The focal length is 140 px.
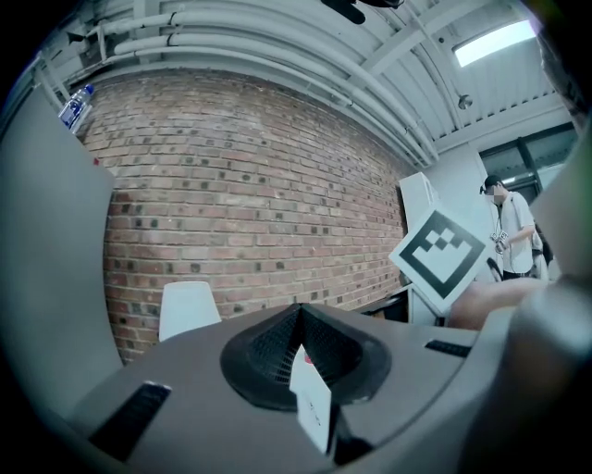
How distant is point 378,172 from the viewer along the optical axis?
3.851 feet

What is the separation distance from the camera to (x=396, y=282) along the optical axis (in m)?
1.08

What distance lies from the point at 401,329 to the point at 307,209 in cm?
71.5

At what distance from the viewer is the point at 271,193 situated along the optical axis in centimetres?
66.4

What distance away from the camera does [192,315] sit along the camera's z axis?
302 millimetres

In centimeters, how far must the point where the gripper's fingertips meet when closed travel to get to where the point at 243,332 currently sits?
6.1

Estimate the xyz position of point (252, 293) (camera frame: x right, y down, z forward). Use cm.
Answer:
(-19.1, 26.1, 56.4)

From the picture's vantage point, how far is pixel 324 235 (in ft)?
2.53

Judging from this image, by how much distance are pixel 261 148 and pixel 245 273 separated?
2.083 feet

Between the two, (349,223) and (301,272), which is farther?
(349,223)

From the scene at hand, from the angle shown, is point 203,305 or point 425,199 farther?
point 425,199

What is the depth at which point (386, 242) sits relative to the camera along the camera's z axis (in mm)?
1056

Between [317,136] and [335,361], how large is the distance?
3.673 feet

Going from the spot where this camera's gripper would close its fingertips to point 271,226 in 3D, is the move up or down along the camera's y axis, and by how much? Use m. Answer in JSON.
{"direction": "up", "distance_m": 0.088}

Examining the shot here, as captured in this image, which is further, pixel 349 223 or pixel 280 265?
pixel 349 223

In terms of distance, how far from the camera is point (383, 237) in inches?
41.15

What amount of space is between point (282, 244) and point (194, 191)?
46.2 cm

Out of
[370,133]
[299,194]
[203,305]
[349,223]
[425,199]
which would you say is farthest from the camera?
[370,133]

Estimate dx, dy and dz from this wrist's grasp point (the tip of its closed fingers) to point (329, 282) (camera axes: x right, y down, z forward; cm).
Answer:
(17.5, 22.2, 63.8)

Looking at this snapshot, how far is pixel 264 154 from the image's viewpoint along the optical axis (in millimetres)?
671

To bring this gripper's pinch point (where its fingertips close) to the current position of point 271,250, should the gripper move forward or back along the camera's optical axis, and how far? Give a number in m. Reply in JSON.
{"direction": "forward", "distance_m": 0.518}

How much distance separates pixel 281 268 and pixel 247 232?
0.745 feet

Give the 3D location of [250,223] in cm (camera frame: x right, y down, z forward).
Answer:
(-20.8, -4.5, 60.0)

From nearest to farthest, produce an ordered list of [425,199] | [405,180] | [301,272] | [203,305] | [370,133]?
[203,305] < [301,272] < [425,199] < [405,180] < [370,133]

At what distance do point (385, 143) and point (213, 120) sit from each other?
1878 millimetres

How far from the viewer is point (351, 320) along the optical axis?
7.1 centimetres

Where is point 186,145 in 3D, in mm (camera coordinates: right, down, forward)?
(-527, -420, 496)
